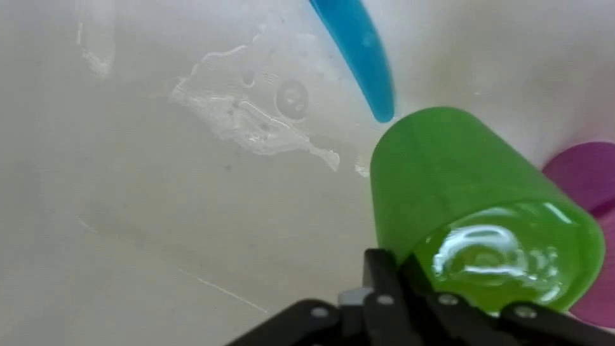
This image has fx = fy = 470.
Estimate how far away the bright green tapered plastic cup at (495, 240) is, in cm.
18.9
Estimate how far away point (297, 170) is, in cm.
30.7
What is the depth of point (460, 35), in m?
0.248
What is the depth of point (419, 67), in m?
0.260
